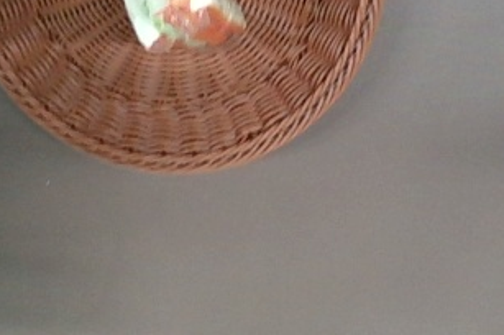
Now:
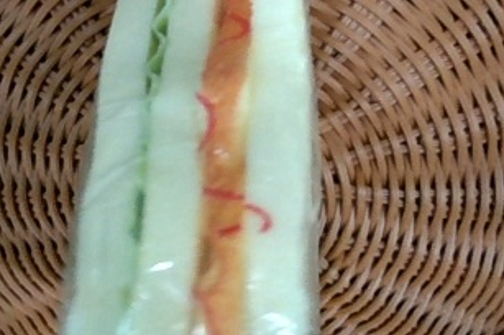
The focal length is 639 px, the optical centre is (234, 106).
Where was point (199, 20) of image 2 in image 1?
out of view
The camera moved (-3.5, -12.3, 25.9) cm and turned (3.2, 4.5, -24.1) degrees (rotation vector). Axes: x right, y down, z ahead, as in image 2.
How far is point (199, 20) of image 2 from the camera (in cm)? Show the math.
Same point in image 1: out of view, so can't triangulate
Depth by eye ~ 15.5 cm
